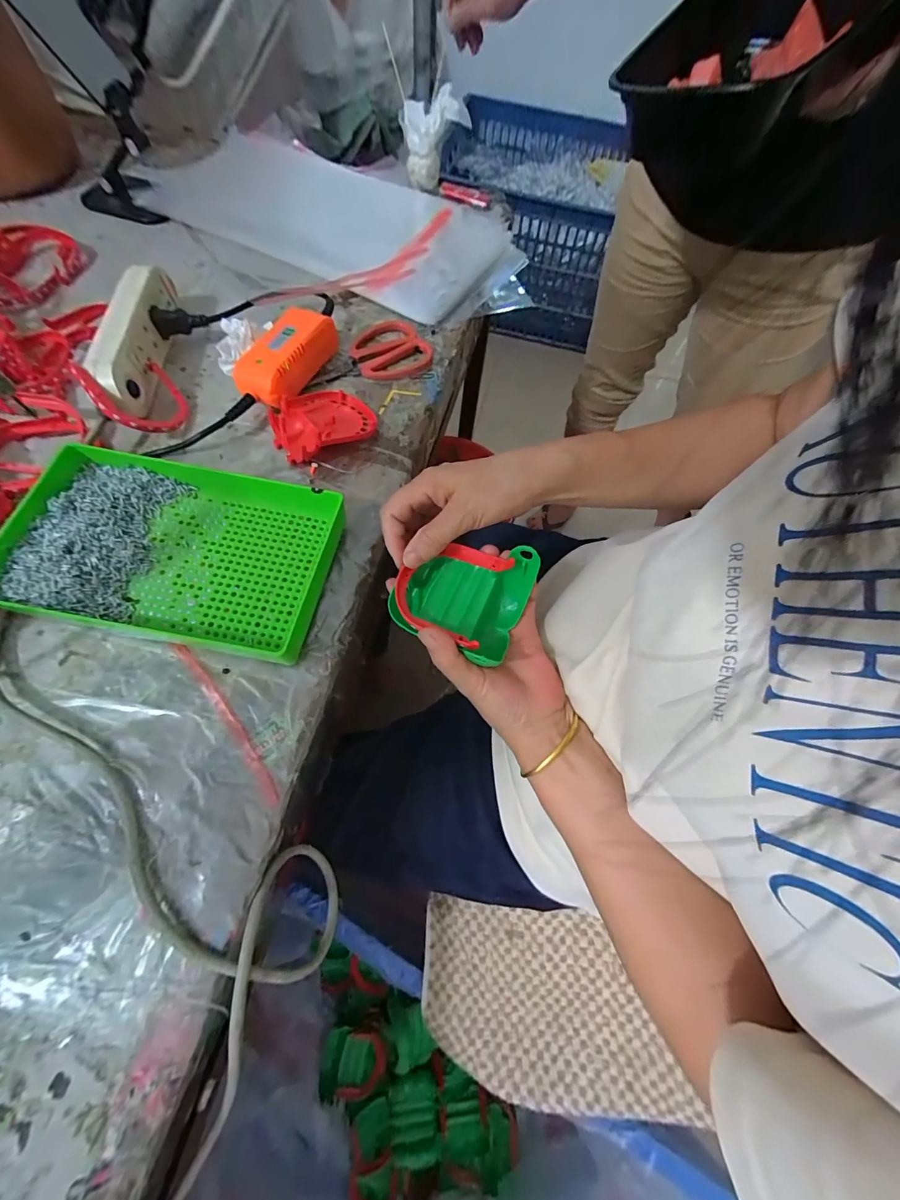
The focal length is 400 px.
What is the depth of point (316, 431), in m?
0.390
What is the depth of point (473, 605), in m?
0.276
